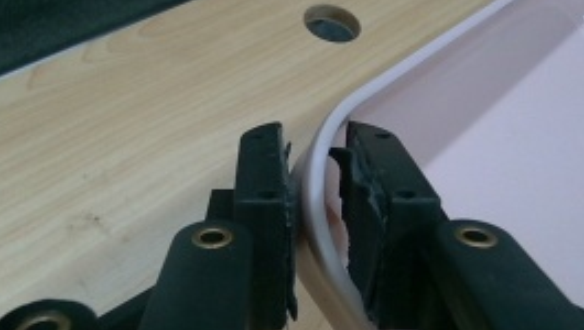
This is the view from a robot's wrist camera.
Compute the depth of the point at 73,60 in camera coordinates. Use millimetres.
329
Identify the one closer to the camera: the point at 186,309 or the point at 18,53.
point at 186,309
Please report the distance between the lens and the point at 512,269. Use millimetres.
68
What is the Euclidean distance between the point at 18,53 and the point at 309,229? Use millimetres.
1274
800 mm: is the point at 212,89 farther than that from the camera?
no
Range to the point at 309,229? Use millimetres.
100
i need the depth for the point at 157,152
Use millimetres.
300
